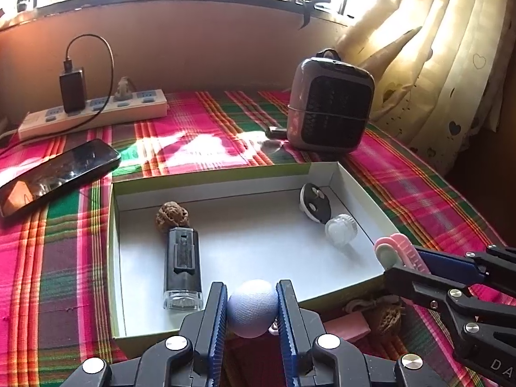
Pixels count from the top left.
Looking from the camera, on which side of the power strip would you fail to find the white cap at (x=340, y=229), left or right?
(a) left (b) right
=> a
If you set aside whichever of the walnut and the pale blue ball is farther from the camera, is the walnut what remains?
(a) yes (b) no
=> b
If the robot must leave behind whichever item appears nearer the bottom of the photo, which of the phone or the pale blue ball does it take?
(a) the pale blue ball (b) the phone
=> b
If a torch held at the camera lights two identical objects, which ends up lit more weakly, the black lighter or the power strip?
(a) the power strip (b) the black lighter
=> a
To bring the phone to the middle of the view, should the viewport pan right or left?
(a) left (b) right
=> a
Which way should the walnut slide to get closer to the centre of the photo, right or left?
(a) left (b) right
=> b
